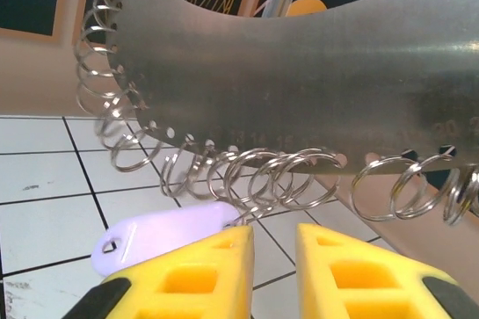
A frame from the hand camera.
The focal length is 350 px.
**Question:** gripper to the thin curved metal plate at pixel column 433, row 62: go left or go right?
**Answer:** right

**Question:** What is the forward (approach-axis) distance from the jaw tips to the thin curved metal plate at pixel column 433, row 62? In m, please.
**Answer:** 0.018 meters

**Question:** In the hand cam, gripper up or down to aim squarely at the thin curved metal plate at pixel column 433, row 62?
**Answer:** up

